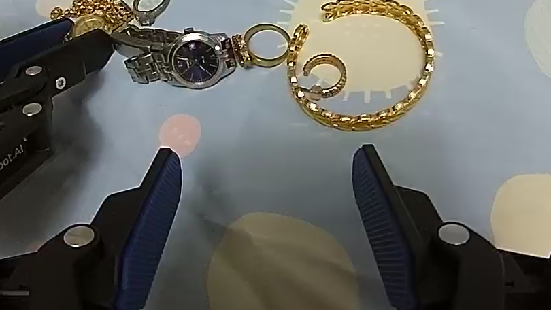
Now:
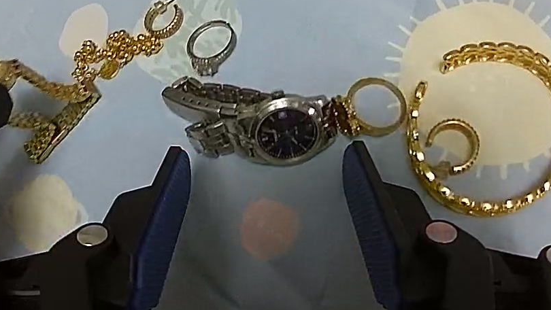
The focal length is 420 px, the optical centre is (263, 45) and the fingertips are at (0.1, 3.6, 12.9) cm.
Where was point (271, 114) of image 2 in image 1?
[183, 45]
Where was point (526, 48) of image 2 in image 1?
[393, 2]
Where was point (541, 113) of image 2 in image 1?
[404, 54]
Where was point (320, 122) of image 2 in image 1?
[221, 53]
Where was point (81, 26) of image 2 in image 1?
out of view
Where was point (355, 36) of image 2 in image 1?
out of view
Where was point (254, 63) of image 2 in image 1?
[180, 14]
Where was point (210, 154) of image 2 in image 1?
[142, 81]
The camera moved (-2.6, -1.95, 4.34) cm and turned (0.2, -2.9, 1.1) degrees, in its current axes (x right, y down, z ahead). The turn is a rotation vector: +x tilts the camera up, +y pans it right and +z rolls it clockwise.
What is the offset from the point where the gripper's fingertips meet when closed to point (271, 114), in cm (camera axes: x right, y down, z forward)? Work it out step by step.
Same point in image 1: (183, 45)
Lens distortion: small
Without the rotation = (183, 45) rotated by (-0.2, 2.9, -1.1) degrees = (205, 48)
Shift in x = 205 - 271 = -66 px
Pixels from centre = 205 - 263 = -58 px
Depth = (focal length * move right - pixels from centre * move ahead) / shift = (420 * (-2.6) - (-58) * 4.34) / (-66) = (-1092 - (-251.72)) / (-66) = -840.28 / (-66) = 12.7 cm
Right of the camera = (x - centre x) * depth / focal length = (271 - 263) * 12.7 / 420 = 0.2 cm
Down from the camera = (y - centre y) * depth / focal length = (114 - 45) * 12.7 / 420 = 2.1 cm
From the fingertips = (right, down, depth) - fingertips = (0.2, 2.1, 12.7) - (0.1, 3.6, 12.9) = (0.1, -1.5, -0.2) cm
Between the fingers? maybe
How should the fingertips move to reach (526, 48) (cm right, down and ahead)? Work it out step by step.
Same point in image 1: (393, 2)
Lens distortion: too large to triangulate
Estimated depth ~ 12.3 cm
Right of the camera ~ 8.9 cm
Down from the camera ~ 0.1 cm
From the fingertips = (right, down, depth) - fingertips = (8.9, 0.1, 12.3) - (0.1, 3.6, 12.9) = (8.8, -3.5, -0.6) cm
Between the fingers? no
